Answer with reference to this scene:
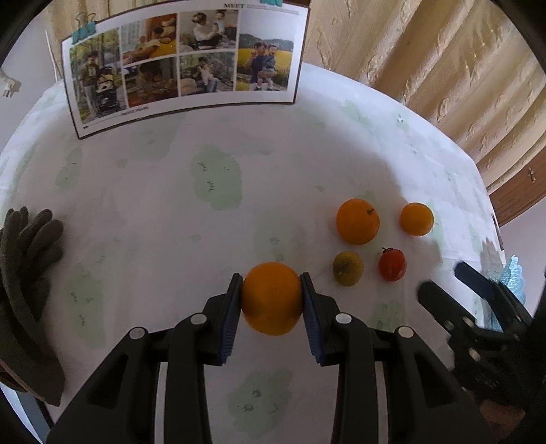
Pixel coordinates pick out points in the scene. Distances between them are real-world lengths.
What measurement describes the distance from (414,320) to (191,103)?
13.50 inches

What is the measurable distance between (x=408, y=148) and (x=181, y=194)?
1.106ft

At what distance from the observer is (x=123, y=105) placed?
0.545 ft

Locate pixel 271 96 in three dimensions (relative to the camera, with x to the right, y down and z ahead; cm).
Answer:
(0.0, -16.4, 23.0)

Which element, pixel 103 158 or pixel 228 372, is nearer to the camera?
pixel 228 372

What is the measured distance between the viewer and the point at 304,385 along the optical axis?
0.409 feet

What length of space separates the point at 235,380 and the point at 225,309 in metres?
0.09

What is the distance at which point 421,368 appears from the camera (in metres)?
0.04

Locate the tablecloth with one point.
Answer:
(218, 212)

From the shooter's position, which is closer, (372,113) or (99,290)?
(99,290)

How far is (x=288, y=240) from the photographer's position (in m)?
0.17

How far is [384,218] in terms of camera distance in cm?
20.2

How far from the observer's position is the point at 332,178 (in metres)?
0.21

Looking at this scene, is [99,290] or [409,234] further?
[409,234]

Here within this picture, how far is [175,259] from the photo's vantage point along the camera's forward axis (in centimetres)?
14.5

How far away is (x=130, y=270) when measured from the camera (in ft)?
0.43

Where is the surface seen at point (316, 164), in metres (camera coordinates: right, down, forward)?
(0.047, -0.064, 0.210)

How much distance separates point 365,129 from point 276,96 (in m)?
0.14
